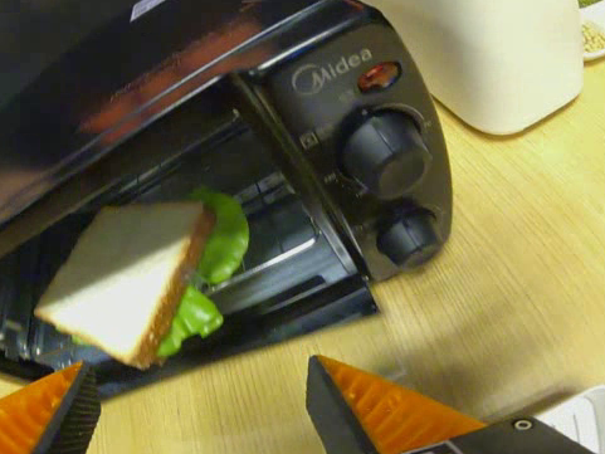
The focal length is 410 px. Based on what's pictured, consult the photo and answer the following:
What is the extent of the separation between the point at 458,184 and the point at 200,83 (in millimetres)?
210

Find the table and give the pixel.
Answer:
(585, 259)

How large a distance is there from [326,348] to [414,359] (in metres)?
0.051

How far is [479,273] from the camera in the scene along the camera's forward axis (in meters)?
0.225

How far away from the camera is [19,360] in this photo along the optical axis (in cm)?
21.4

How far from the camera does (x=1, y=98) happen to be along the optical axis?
0.458m

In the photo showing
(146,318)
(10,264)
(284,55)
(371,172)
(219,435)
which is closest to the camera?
(284,55)

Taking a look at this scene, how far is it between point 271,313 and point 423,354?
91 mm

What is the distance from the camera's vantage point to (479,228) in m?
0.242

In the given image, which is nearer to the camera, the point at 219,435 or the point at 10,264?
the point at 219,435

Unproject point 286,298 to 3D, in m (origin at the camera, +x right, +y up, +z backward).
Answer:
(-0.008, -0.047, -0.235)

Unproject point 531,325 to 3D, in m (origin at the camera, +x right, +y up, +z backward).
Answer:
(0.130, -0.062, -0.196)

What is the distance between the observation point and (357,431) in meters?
0.098

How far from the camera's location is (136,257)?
0.633 ft

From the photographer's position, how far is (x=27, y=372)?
215 mm

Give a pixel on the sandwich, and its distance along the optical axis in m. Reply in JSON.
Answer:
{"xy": [137, 278], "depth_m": 0.183}

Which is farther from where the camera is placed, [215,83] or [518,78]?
[518,78]

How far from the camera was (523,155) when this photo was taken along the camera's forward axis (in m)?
0.259

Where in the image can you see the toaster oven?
(181,160)

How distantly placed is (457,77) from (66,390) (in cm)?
31.2

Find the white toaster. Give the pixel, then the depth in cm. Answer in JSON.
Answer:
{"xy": [471, 14], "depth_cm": 20.5}
